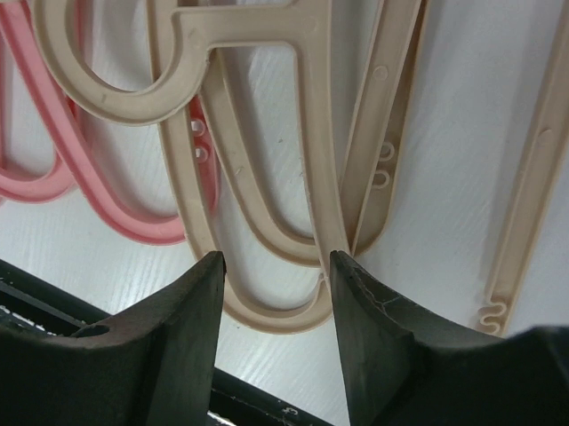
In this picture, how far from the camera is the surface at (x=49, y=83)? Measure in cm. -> 19.6 cm or so.
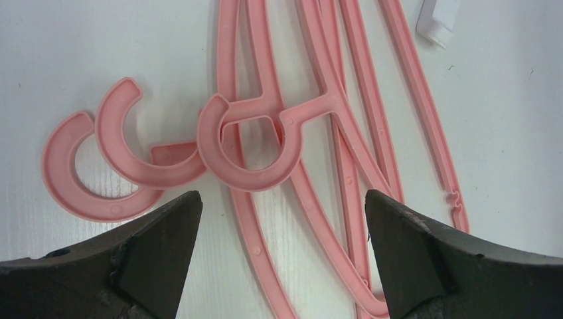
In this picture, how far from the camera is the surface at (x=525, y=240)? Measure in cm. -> 34.8 cm or so.
